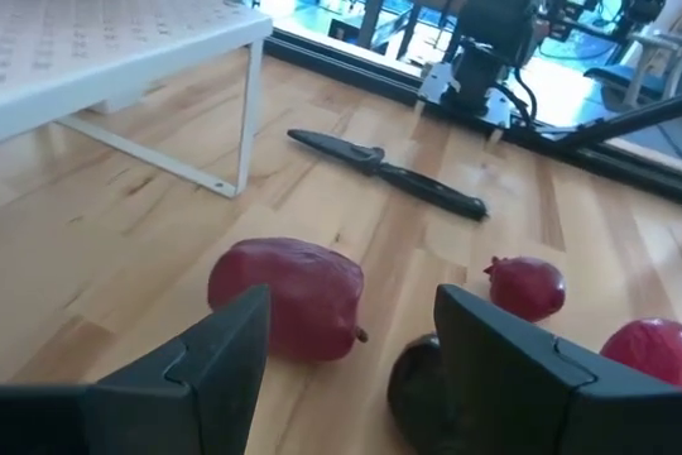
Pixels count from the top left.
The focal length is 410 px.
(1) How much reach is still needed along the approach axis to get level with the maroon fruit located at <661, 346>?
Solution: 0.096 m
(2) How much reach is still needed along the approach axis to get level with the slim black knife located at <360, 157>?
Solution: 0.303 m
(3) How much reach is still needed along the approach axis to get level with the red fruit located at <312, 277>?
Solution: 0.091 m
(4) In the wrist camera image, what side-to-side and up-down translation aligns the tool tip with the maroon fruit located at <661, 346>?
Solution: 0.180 m right and 0.083 m down
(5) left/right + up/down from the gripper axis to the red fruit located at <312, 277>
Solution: 0.015 m left and 0.037 m down
